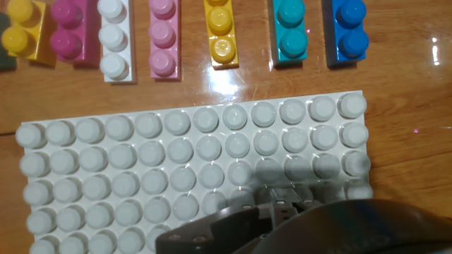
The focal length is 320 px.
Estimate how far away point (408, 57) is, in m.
0.377
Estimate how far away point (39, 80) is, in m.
0.379
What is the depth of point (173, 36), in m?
0.349
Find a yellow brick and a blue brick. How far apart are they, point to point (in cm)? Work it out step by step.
Yellow brick: at (217, 32), depth ~ 34.8 cm
Blue brick: at (344, 11), depth ~ 32.6 cm
Gap in the image plane ~ 13.1 cm
Depth gap = 34.8 - 32.6 = 2.2 cm
Distance = sqrt(gap in the image plane**2 + depth gap**2) = sqrt(13.1**2 + 2.2**2) = 13.3 cm
